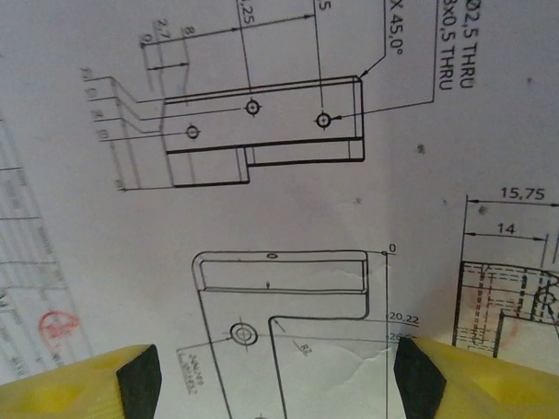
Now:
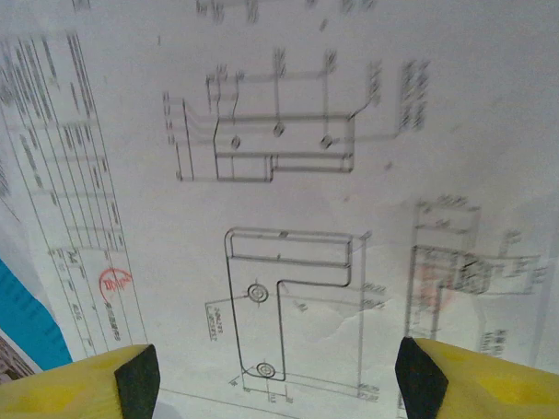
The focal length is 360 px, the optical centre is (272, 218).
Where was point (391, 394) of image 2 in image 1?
out of view
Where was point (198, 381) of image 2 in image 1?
out of view
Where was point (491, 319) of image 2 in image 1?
out of view
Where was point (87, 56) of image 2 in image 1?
out of view
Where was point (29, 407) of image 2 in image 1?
on the gripper
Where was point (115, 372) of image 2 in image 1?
on the gripper
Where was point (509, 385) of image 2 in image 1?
on the gripper
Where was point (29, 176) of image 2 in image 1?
out of view
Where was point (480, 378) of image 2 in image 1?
on the gripper
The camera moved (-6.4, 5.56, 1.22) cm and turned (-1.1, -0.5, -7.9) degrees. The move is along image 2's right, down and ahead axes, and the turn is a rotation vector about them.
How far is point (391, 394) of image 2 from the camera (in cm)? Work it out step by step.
Match in image 1: out of view, so can't triangulate
Depth ≈ 13.9 cm
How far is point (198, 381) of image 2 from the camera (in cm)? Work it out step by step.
Match in image 1: out of view, so can't triangulate
Depth ≈ 17.7 cm
